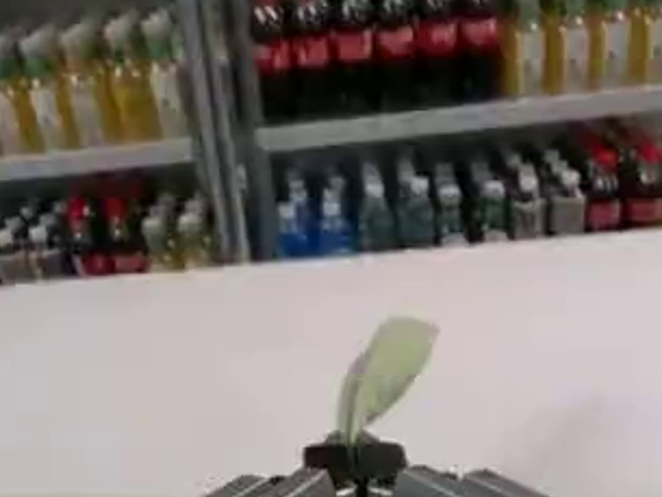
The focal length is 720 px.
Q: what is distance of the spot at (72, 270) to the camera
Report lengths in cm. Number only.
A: 138.8
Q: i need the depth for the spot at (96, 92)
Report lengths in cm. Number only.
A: 126.6
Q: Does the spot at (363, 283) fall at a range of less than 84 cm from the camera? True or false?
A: True
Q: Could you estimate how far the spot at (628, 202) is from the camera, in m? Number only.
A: 1.303
